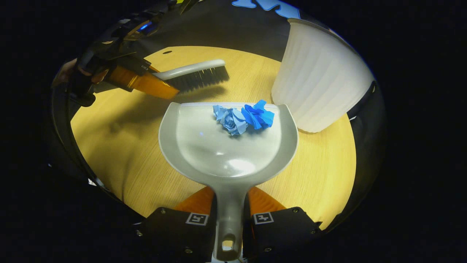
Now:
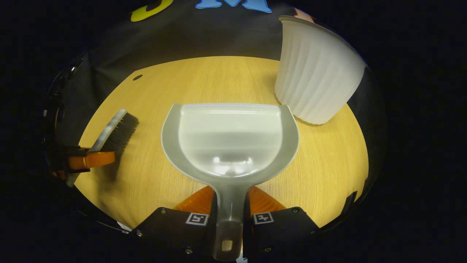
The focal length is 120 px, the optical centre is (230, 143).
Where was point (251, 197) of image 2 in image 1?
on the gripper
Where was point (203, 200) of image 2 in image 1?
on the gripper
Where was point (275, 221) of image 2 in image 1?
on the gripper
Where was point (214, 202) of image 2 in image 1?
on the gripper
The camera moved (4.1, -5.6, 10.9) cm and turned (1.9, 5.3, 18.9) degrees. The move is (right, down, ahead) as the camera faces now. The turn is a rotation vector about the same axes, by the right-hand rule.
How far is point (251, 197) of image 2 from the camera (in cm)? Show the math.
Match in image 1: it moves with the camera, so can't triangulate
Depth by eye ≈ 10.9 cm
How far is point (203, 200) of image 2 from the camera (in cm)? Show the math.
Match in image 1: it moves with the camera, so can't triangulate
Depth by eye ≈ 10.2 cm
